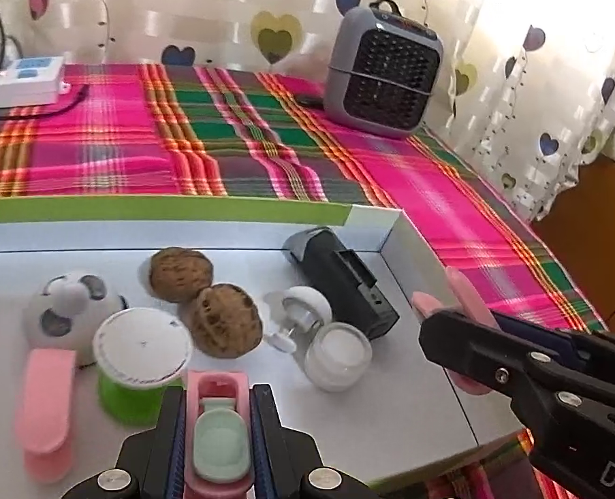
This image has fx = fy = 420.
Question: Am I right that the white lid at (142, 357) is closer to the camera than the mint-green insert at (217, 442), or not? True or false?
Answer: false

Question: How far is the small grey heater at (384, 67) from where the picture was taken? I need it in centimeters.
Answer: Its depth is about 38.9 cm.

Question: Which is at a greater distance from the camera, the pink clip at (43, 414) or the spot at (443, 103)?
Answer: The spot at (443, 103) is more distant.

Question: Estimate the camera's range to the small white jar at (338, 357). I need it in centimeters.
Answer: 17.3 cm, roughly.

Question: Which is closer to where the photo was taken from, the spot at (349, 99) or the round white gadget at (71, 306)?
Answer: Closer: the round white gadget at (71, 306)

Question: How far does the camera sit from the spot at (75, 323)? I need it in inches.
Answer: Roughly 5.5 in.

